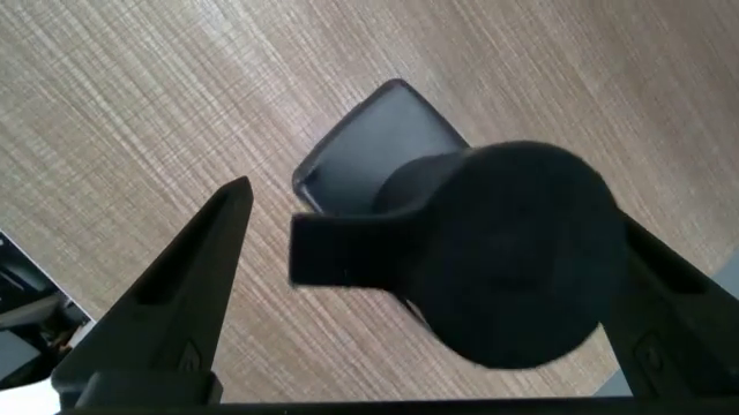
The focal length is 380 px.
Operator: What's the distance to the spot at pixel (87, 102) from the camera position, in centimetres?
Robot: Somewhere near 15.9 cm.
Operator: What's the distance to the spot at pixel (509, 81) from the camera position, in centimetres?
Robot: Somewhere near 19.0 cm.
Operator: What's the distance to the spot at pixel (469, 69) from the camera position, in centimetres?
Robot: Somewhere near 18.7 cm.
